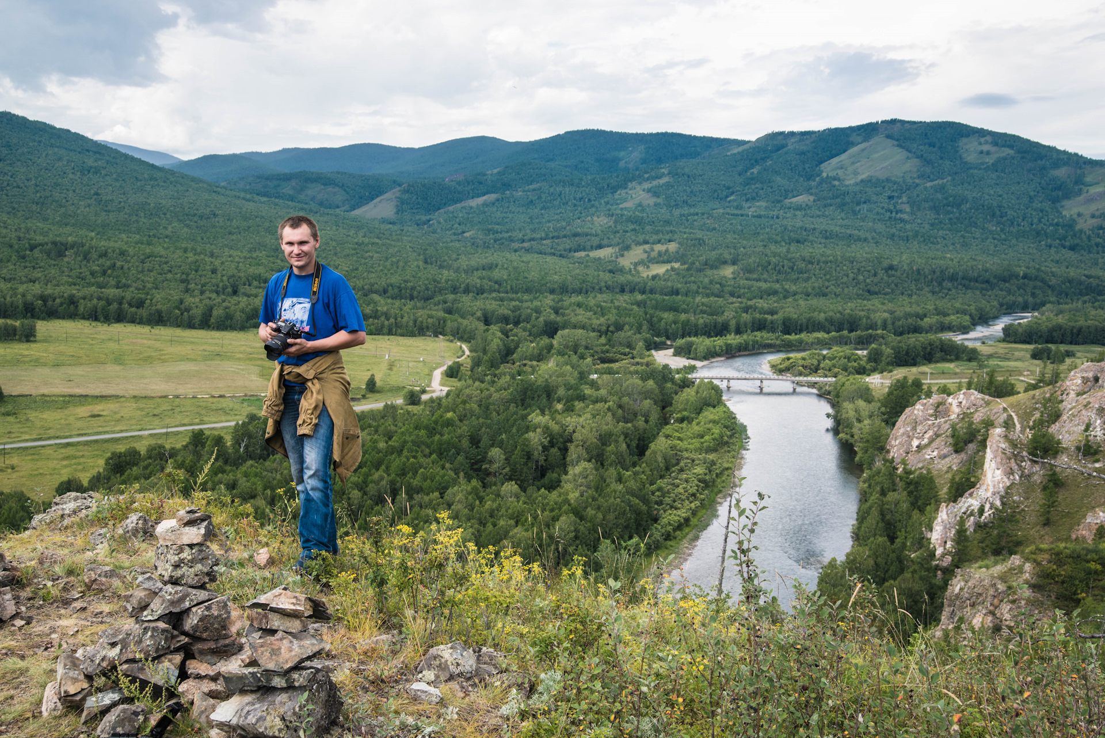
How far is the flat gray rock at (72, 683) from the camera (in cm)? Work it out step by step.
Edge pixels: (73, 654), (73, 706)
Real size ≈ 32.2 cm
Size in the image = 706 - 654 = 52 px
Focal length ≈ 650 px
Distance = focal length * real size / size in the image = 650 * 32.2 / 52 = 402.5 cm
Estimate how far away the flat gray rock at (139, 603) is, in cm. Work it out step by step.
Edge pixels: (125, 606), (156, 593)
Real size ≈ 26.4 cm
Size in the image = sqrt((156 - 125)^2 + (606 - 593)^2) = 34 px
Distance = focal length * real size / size in the image = 650 * 26.4 / 34 = 504.7 cm
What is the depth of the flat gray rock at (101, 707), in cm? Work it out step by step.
Edge pixels: (80, 720), (127, 696)
Real size ≈ 31.5 cm
Size in the image = sqrt((127 - 80)^2 + (720 - 696)^2) = 53 px
Distance = focal length * real size / size in the image = 650 * 31.5 / 53 = 386.3 cm
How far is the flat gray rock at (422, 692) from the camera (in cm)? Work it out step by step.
Edge pixels: (407, 687), (441, 697)
Real size ≈ 24.7 cm
Size in the image = sqrt((441 - 407)^2 + (697 - 687)^2) = 35 px
Distance = focal length * real size / size in the image = 650 * 24.7 / 35 = 458.7 cm
